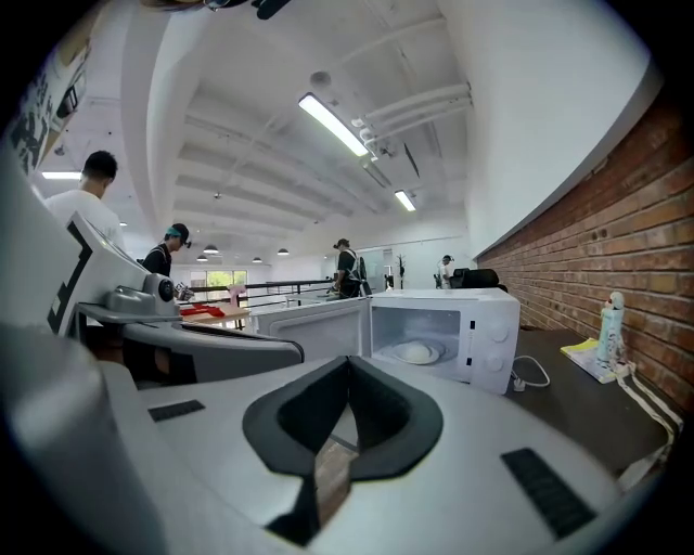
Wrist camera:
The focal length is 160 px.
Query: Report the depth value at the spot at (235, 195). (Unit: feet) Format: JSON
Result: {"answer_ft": 10.9}
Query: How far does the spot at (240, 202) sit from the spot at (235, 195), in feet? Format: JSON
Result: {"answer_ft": 1.6}
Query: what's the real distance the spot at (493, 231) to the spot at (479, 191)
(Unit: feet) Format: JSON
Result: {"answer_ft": 2.6}
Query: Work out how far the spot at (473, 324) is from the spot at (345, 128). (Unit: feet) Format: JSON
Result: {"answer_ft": 7.6}
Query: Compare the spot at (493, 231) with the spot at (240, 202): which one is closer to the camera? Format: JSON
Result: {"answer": "spot at (493, 231)"}
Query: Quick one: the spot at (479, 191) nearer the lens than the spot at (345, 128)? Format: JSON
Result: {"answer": false}
